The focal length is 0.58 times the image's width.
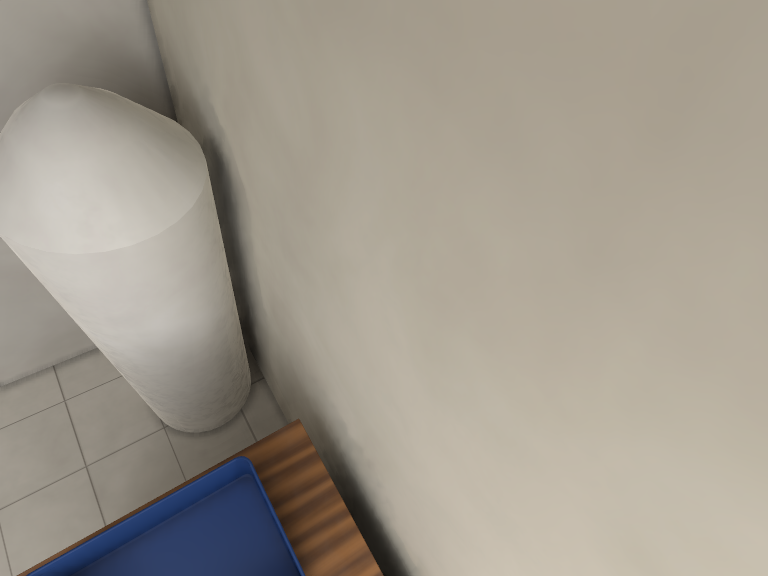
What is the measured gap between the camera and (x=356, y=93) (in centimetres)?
45.2

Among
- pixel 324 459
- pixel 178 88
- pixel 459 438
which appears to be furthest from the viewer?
pixel 324 459

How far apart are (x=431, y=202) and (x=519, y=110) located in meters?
0.136

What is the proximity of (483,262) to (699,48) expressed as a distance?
21.2 centimetres

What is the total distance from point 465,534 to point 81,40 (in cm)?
132.8

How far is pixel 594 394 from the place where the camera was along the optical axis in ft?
1.105

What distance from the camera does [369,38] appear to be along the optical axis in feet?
1.305

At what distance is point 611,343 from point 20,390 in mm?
2323

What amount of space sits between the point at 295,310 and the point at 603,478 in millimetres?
782

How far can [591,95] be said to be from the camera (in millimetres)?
249

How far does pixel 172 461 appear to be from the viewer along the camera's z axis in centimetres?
183.7

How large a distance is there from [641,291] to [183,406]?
5.412ft

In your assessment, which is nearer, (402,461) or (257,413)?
(402,461)

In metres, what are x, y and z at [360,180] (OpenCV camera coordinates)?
(-0.027, -0.123, 0.518)

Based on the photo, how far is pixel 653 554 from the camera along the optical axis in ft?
1.151

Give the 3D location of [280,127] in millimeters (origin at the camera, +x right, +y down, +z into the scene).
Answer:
(-152, -236, 665)

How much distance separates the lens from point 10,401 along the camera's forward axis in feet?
6.066

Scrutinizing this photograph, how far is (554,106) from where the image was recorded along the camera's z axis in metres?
0.270

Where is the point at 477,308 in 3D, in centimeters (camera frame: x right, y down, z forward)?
(8.7, 1.9, 42.1)

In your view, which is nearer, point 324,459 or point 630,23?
point 630,23

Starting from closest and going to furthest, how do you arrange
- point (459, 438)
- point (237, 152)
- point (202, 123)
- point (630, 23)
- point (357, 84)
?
point (630, 23) < point (357, 84) < point (459, 438) < point (237, 152) < point (202, 123)

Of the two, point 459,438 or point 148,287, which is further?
point 148,287

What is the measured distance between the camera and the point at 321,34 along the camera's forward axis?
0.464m
